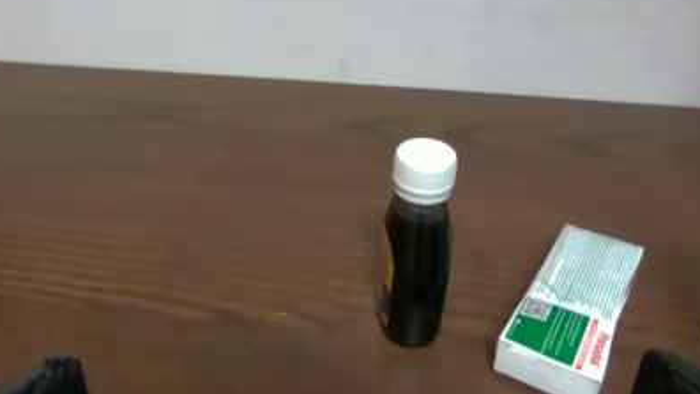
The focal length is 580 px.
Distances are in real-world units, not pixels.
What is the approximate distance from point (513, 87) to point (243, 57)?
288 mm

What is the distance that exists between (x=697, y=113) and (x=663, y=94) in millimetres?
38

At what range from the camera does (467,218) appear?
42.0 centimetres

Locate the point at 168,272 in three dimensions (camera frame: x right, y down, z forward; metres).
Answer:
(-0.114, 0.048, 0.361)

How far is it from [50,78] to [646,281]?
1.942ft

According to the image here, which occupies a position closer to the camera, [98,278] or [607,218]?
[98,278]

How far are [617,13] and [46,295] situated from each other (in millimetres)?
539

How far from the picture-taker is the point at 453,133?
0.529m

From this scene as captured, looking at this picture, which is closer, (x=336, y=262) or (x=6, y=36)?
(x=336, y=262)

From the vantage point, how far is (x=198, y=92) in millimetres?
587

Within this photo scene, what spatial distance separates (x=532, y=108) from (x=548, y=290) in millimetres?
307

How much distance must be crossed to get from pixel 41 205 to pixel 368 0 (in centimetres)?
34.8

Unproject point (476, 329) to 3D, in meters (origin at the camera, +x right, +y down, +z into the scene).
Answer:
(0.072, 0.075, 0.330)

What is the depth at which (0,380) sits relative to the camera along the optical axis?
290 millimetres

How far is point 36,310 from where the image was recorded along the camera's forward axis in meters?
0.331

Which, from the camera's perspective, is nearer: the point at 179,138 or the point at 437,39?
the point at 179,138

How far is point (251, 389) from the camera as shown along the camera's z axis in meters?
0.292

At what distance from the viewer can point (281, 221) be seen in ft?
1.342

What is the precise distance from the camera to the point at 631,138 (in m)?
0.532

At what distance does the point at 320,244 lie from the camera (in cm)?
38.9

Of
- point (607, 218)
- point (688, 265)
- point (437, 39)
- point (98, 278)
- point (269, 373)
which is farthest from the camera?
point (437, 39)

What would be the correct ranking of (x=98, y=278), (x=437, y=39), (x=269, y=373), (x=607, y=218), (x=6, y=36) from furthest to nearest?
(x=6, y=36) > (x=437, y=39) > (x=607, y=218) > (x=98, y=278) > (x=269, y=373)

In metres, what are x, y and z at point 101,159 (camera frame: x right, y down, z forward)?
(-0.205, -0.031, 0.471)
